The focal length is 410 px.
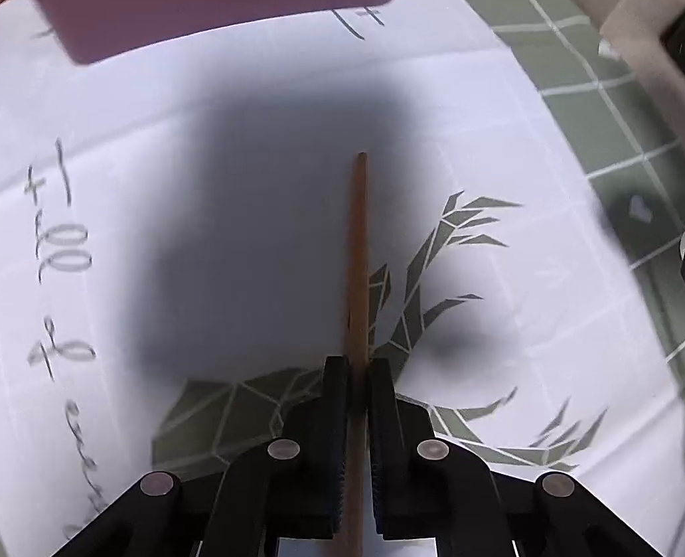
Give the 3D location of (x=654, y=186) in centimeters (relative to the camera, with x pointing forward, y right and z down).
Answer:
(16.1, 16.1, -4.6)

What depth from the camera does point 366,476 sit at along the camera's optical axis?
119 mm

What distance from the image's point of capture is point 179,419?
123 millimetres

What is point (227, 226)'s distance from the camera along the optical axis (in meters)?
0.140

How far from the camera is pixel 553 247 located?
5.87 inches

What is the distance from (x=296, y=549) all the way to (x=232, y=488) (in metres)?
0.067

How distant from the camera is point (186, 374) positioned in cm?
12.7

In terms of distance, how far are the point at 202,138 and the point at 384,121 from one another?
0.074m

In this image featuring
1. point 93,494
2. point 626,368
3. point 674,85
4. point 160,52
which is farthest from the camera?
point 674,85

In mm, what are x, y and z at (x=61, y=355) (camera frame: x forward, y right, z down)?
(123, -104, 29)

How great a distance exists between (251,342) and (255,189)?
0.055 meters

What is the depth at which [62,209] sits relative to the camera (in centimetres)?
13.5

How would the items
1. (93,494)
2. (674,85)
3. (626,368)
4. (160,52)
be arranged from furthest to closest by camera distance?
(674,85) > (160,52) > (626,368) > (93,494)

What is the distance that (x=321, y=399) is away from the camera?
100mm

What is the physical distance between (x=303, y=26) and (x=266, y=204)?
9.8cm

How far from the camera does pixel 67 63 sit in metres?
0.154

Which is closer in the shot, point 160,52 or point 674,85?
point 160,52

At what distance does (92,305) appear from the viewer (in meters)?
0.129

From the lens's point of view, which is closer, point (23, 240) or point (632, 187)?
point (23, 240)

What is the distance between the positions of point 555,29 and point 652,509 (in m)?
0.260

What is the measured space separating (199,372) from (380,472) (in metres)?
0.075

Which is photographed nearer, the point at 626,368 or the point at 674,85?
the point at 626,368

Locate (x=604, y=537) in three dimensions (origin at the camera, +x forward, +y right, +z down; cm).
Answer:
(5.1, 4.6, 4.7)
